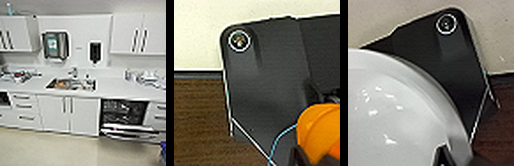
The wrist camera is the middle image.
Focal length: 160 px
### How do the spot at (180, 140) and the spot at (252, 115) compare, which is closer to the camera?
the spot at (252, 115)

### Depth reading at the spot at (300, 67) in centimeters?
42.2 cm

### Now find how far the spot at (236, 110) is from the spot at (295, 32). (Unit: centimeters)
26.3 cm

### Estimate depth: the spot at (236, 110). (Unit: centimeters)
41.2 cm

